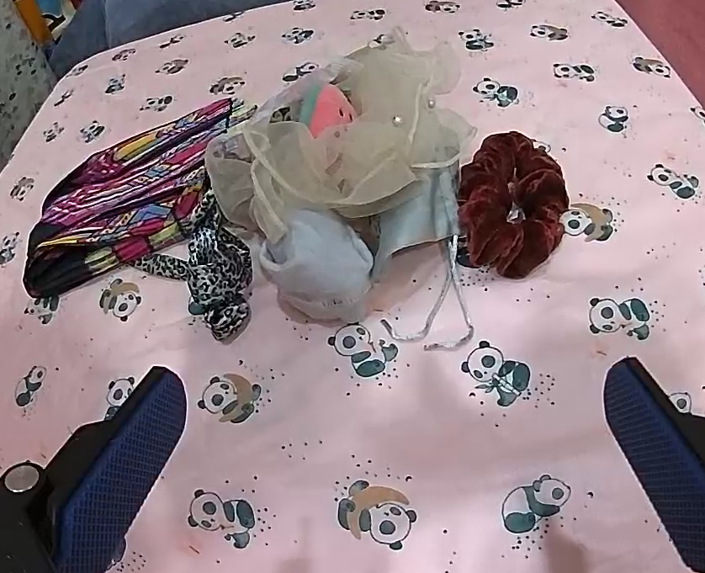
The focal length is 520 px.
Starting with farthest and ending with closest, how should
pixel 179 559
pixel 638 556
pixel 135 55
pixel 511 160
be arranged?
pixel 135 55 > pixel 511 160 > pixel 179 559 > pixel 638 556

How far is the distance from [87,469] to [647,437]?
0.345 ft

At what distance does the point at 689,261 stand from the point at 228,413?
0.275 meters

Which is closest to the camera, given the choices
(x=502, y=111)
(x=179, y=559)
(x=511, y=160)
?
(x=179, y=559)

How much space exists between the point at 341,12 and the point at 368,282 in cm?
35.9

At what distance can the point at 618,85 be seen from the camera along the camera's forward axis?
355mm

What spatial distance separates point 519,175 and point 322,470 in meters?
0.198

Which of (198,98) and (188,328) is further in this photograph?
(198,98)

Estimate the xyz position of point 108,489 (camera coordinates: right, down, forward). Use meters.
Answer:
(-0.045, 0.038, 0.082)

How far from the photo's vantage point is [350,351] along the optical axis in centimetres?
27.5

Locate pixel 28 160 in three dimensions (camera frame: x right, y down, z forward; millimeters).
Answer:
(-346, -119, 458)

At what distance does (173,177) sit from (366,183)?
8.13 inches

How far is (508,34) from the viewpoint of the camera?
0.415m

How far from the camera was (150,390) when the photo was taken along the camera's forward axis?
0.339ft

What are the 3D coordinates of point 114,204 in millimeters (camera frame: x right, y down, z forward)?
(-184, -58, 367)

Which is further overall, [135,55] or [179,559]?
[135,55]

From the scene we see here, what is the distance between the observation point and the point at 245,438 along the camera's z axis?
258 mm

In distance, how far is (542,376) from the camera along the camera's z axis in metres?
0.247

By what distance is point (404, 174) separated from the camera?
0.236 metres

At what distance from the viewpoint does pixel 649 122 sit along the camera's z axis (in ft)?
1.075

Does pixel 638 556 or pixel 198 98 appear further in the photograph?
pixel 198 98

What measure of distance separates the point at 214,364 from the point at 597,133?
30.0 centimetres

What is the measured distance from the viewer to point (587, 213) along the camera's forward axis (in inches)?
11.53
